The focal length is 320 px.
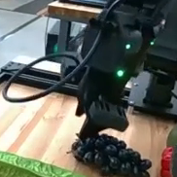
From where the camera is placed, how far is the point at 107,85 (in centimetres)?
44.9

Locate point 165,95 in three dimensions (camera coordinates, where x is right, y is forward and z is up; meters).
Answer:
(0.162, 0.694, -0.016)

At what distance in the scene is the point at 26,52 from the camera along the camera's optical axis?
325.8 cm

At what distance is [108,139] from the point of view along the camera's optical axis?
0.511 m

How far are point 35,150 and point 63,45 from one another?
138.9 centimetres

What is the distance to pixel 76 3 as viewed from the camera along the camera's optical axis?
177.0cm

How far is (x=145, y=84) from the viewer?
2.521 ft

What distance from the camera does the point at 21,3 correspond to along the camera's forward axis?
16.752 feet

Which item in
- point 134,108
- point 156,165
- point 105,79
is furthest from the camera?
point 134,108

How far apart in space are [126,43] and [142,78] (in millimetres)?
387

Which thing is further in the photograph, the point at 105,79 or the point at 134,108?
the point at 134,108

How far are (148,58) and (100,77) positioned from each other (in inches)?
9.31

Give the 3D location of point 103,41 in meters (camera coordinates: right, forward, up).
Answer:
(0.018, 0.421, 0.061)

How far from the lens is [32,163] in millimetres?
412

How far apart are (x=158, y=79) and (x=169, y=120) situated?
0.294 ft

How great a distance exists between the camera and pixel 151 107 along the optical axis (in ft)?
2.267

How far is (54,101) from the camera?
2.269 feet

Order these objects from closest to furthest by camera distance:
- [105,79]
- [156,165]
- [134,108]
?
[105,79] < [156,165] < [134,108]

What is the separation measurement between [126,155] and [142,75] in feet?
1.166

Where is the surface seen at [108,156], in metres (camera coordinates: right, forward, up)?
(0.030, 0.494, -0.106)

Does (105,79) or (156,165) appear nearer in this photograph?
(105,79)

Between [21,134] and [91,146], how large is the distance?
13.7 cm

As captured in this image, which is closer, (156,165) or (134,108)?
(156,165)
